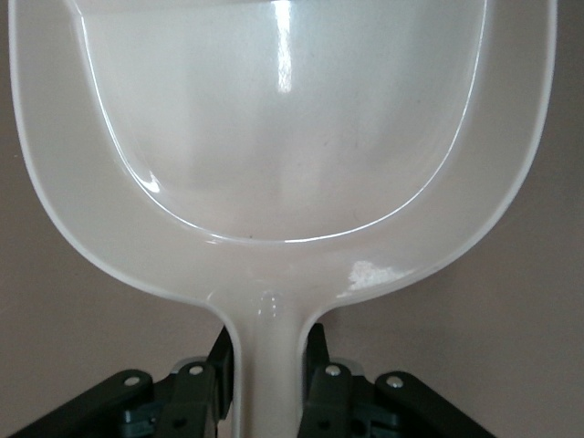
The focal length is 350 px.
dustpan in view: Yes
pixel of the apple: Not found
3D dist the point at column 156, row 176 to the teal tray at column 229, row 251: Not in the image
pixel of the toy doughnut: No toy doughnut in view
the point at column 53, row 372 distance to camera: 24.5 centimetres
